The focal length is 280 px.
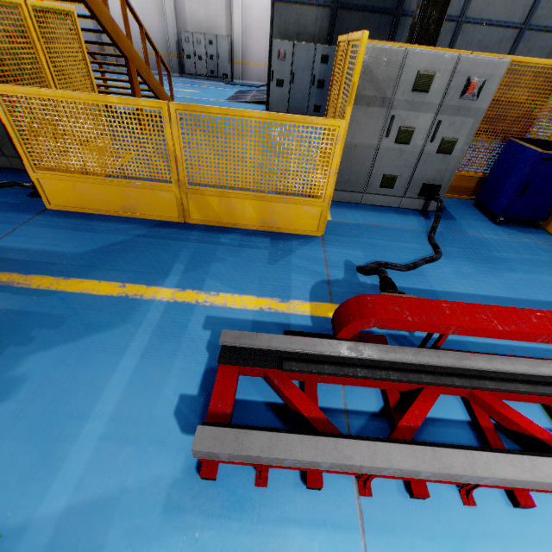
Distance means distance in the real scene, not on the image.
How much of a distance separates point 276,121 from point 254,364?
265cm

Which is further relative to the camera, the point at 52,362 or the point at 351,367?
the point at 52,362

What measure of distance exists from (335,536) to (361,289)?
2.21m

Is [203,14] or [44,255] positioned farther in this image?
[203,14]

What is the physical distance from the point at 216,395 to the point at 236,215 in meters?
2.64

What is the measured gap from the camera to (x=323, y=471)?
1720 millimetres

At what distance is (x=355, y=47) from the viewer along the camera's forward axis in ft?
11.9

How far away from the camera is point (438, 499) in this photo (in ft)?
5.65

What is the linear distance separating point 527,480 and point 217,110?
3.91m

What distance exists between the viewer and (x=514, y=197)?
14.7 ft

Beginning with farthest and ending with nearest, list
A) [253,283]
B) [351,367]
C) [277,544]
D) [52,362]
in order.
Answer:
1. [253,283]
2. [52,362]
3. [351,367]
4. [277,544]

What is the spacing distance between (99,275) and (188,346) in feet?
4.73

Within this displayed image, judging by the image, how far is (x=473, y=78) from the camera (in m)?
3.75

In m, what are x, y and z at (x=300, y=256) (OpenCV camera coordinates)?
(0.32, -0.25, 3.60)

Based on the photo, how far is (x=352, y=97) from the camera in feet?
9.64

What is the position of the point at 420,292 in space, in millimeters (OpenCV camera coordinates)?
(1696, 197, 3240)

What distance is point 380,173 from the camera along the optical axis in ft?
15.2

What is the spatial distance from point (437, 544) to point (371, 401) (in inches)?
32.6

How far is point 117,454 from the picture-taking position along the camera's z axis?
5.80 ft

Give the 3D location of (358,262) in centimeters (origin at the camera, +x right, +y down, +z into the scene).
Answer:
(108, -17, 360)

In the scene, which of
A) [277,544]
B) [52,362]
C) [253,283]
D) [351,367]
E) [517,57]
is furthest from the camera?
[517,57]

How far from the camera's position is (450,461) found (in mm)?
1546

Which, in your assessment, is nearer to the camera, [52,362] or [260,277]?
[52,362]
